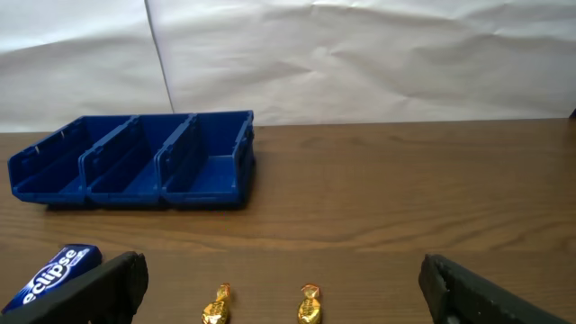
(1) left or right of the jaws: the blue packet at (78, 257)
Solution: Going by the photo, left.
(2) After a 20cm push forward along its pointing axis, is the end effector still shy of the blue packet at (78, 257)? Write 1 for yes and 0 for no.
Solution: 0
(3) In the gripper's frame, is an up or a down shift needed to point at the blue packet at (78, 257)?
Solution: It's down.
